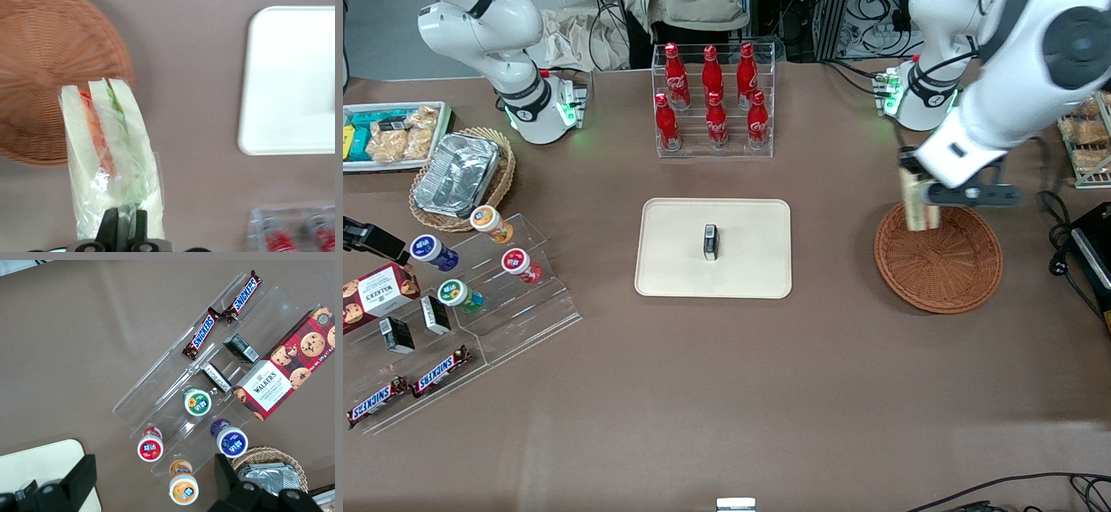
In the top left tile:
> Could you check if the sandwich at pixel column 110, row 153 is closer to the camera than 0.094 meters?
no
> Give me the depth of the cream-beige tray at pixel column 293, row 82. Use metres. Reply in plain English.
The z-distance from the camera to the cream-beige tray at pixel column 293, row 82 is 0.537 meters.
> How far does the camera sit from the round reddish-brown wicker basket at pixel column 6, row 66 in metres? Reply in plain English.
The depth of the round reddish-brown wicker basket at pixel column 6, row 66 is 0.492 meters.
